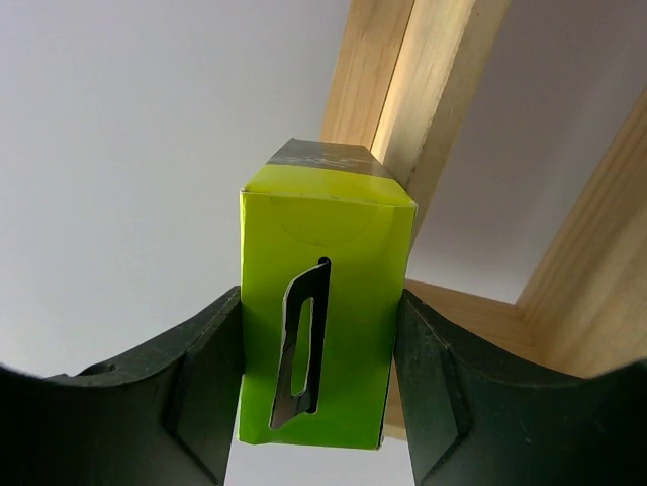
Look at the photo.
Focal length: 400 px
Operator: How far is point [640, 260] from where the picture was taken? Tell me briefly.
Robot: From where the picture was taken, point [640, 260] is about 12.1 in away.
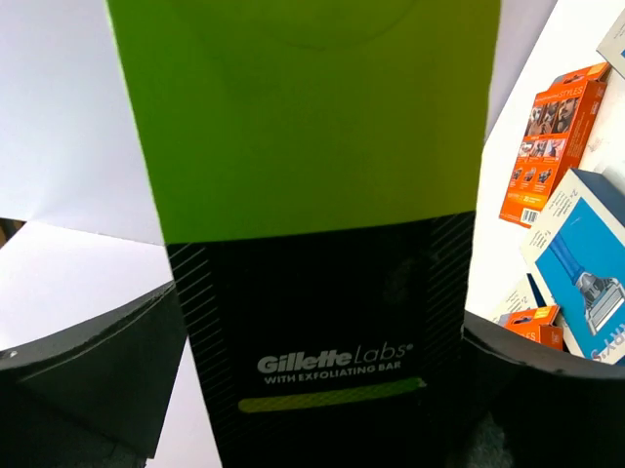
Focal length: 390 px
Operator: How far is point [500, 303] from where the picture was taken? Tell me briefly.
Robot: From where the picture was taken, point [500, 303] is about 18.7 in away.
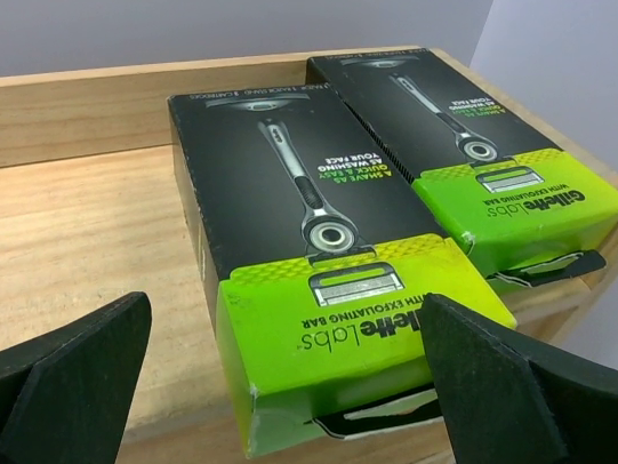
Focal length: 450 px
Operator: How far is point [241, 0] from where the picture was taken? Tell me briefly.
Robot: From where the picture was taken, point [241, 0] is about 12.8 in away.
